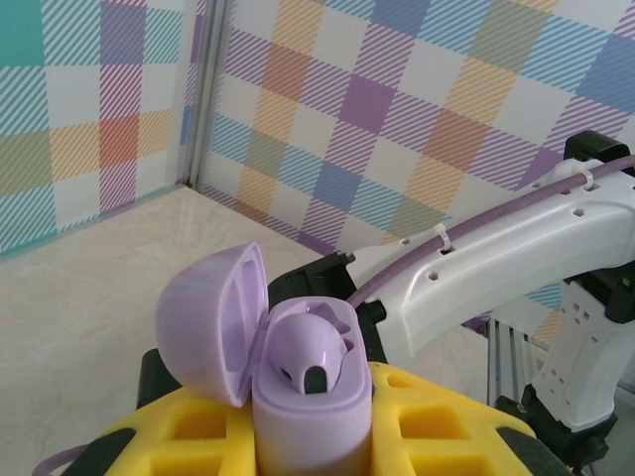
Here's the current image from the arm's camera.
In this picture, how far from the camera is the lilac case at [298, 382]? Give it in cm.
That's 6.6 centimeters.
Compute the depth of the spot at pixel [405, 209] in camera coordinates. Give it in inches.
30.8 inches or so.
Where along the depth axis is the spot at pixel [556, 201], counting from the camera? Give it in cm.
Around 23.1 centimeters.
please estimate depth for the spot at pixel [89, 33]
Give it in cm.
Looks like 55.7 centimeters.
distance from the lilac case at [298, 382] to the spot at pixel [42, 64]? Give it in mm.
The distance is about 631 millimeters.
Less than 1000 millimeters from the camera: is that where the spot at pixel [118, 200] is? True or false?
True
